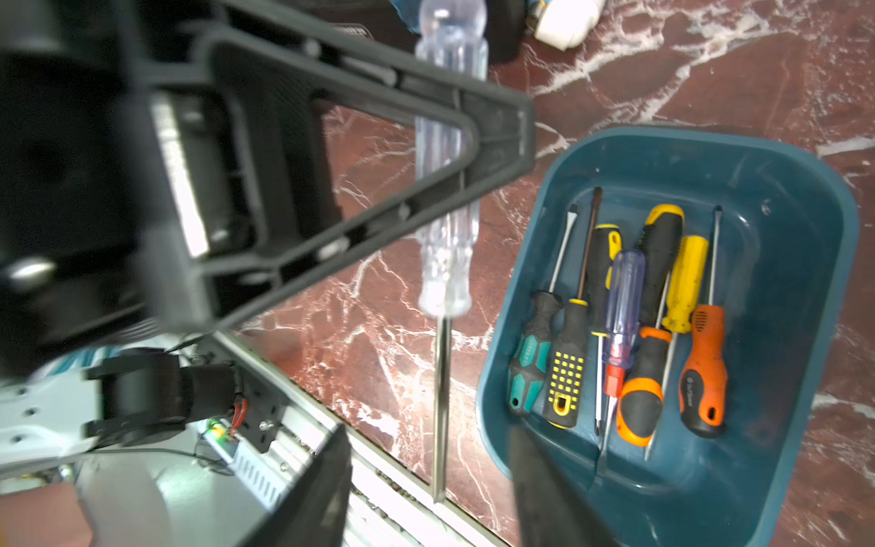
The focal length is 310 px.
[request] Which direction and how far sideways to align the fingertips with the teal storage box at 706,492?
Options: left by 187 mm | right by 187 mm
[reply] right by 187 mm
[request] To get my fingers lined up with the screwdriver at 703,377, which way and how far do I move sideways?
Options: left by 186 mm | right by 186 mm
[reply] right by 186 mm
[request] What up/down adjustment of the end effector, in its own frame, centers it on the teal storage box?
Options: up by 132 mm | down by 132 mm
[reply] down by 132 mm
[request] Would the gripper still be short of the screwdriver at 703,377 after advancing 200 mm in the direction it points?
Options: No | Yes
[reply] No
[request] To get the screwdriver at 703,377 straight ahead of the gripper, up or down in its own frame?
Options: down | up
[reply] down
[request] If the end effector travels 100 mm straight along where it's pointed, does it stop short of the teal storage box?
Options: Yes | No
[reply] No
